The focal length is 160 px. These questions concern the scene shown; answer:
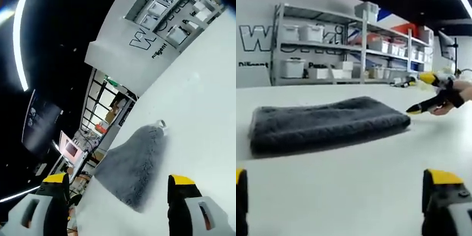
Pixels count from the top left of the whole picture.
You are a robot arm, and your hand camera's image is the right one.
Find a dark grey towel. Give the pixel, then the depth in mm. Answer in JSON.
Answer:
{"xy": [325, 125], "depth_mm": 306}

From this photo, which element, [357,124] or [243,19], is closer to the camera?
[357,124]

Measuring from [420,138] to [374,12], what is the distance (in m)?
3.603

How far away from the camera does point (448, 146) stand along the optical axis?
319mm

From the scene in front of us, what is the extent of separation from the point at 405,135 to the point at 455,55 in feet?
7.593

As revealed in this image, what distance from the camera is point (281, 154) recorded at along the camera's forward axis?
0.254 m

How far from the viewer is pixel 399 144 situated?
329mm

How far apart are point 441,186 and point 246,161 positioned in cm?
25.8

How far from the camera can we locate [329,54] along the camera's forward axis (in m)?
3.170

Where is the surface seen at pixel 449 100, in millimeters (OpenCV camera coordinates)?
(291, -43, 426)

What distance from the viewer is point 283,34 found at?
87.02 inches

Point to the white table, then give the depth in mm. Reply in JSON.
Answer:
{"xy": [332, 190], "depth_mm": 189}

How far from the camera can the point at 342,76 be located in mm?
2794

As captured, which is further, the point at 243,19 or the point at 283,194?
the point at 243,19

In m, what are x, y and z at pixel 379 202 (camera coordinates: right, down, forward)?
(0.032, 0.102, 0.173)

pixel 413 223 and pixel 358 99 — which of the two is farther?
pixel 358 99

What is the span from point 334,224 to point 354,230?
21 millimetres

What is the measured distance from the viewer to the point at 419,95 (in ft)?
3.454

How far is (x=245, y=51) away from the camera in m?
2.292
